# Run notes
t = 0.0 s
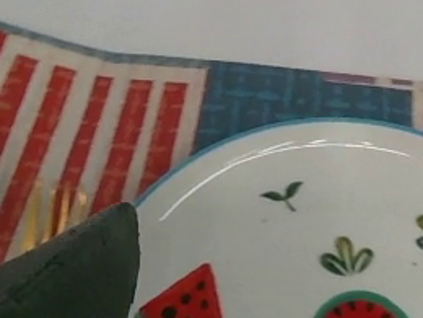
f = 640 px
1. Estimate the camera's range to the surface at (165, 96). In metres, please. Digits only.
0.323
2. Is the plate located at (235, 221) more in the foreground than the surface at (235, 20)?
Yes.
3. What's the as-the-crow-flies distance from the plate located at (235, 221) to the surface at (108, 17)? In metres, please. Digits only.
0.151
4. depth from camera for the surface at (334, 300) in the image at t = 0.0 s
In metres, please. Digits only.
0.250
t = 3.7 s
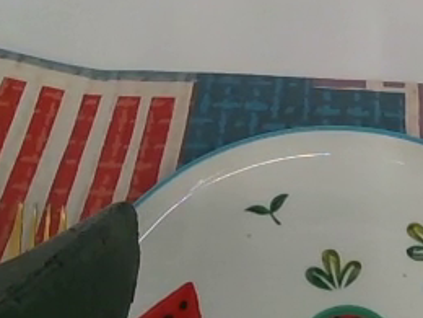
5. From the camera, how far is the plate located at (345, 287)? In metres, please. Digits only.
0.249
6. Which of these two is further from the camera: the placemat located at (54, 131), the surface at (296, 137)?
placemat located at (54, 131)
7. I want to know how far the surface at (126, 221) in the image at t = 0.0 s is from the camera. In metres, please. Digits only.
0.147
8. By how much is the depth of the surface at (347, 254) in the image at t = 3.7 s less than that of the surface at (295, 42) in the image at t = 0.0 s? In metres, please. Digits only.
0.088
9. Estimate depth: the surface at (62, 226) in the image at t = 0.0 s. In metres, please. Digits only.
0.281
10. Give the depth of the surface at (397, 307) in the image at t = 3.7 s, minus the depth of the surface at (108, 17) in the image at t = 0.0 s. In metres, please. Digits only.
-0.119
